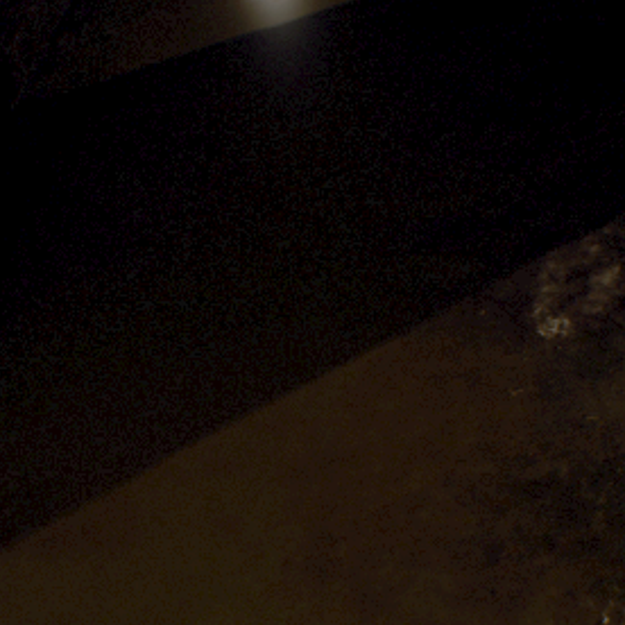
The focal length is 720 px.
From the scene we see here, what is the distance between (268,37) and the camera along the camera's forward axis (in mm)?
2224

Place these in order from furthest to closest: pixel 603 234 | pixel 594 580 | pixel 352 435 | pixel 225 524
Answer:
pixel 603 234, pixel 352 435, pixel 225 524, pixel 594 580

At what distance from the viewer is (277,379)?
1.22m

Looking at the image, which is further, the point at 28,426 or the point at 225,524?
the point at 28,426

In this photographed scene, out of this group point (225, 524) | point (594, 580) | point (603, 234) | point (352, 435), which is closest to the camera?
point (594, 580)

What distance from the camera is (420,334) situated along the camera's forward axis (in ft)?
4.08

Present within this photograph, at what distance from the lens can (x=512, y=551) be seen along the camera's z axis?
0.94 m

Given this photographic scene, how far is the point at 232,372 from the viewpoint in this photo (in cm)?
125

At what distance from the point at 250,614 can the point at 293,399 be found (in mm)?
370

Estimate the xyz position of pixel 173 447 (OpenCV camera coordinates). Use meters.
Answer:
(-0.23, 0.22, 1.14)

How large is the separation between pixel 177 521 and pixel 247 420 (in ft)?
0.68

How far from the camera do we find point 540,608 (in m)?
0.88

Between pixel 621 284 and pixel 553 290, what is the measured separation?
99 mm

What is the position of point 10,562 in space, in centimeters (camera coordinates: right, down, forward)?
(-46, 39, 102)

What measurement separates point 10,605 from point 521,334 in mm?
890

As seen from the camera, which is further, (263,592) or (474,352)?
(474,352)

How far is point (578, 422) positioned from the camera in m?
1.07

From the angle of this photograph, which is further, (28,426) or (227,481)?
(28,426)

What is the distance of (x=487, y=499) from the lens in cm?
100

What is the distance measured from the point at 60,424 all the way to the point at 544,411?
2.58 ft

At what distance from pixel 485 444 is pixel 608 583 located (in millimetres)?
241

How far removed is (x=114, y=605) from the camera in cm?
95

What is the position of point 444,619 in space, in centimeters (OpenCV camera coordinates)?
(16, 38, 88)
